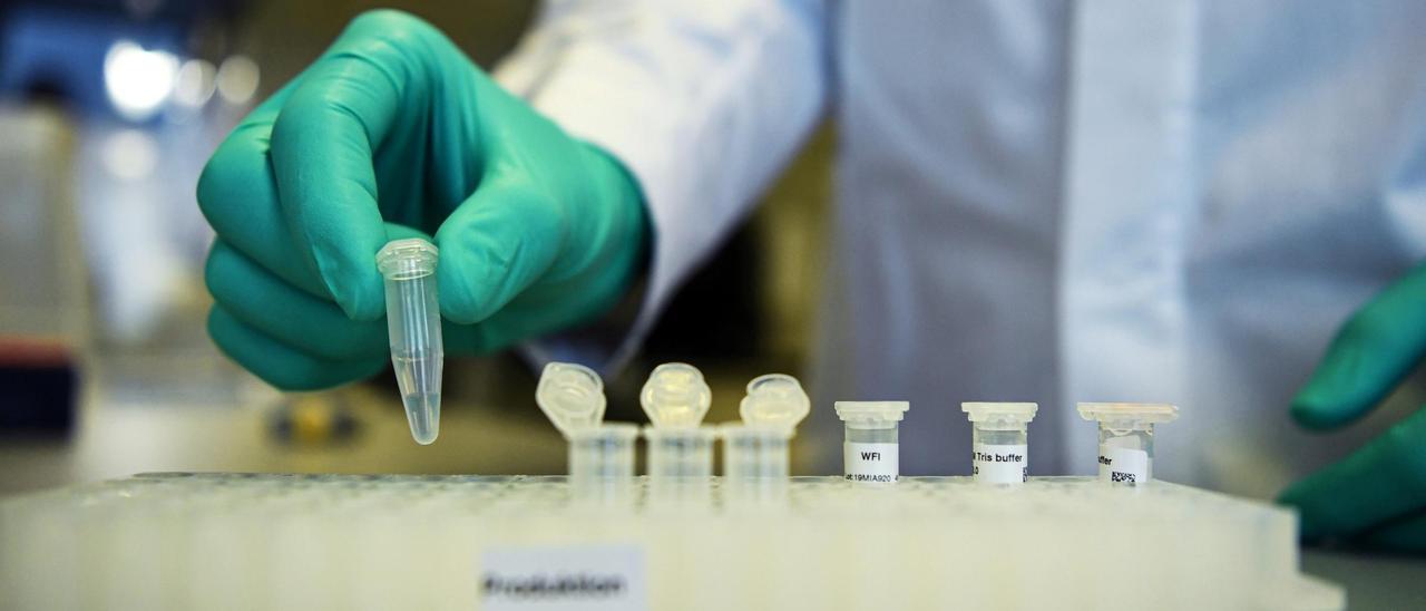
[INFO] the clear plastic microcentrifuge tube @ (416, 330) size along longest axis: 3.9 centimeters
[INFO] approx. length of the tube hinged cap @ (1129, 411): 1.9 centimeters
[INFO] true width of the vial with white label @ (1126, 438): 1.5 centimeters
